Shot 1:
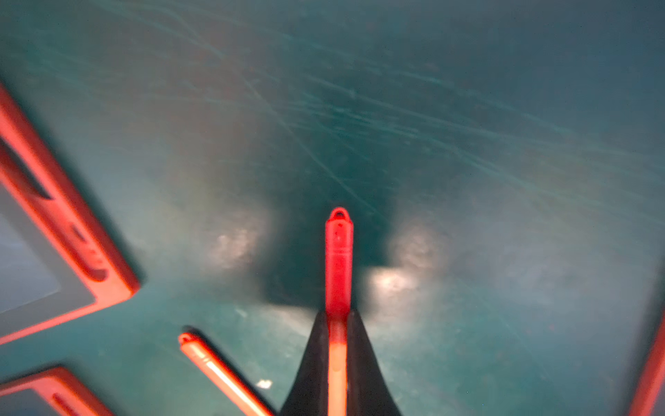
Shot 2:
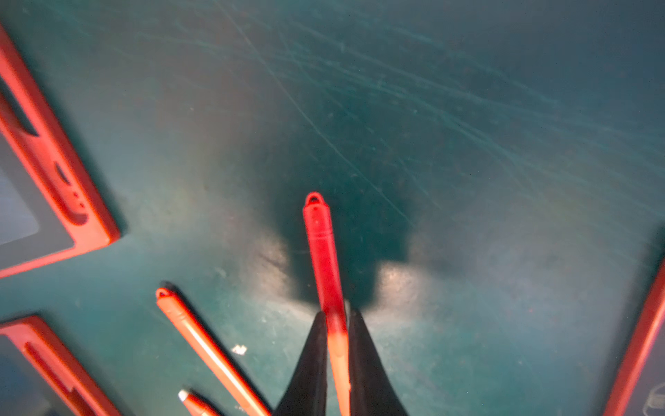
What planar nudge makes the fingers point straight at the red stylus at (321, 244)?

0.4 cm to the left; 3.6 cm up

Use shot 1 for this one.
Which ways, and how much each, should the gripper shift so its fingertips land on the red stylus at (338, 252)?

0.1 cm to the right; 3.6 cm up; 0.1 cm forward

